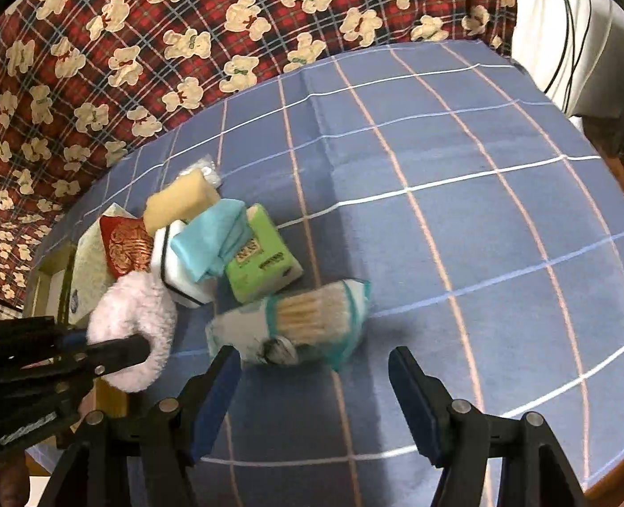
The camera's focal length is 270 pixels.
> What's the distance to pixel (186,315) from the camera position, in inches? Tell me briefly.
Pixel (186,315) sits about 8.7 in away.
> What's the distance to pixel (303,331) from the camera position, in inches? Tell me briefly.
Pixel (303,331) sits about 5.7 in away.
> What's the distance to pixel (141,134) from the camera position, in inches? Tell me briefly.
Pixel (141,134) sits about 15.6 in away.
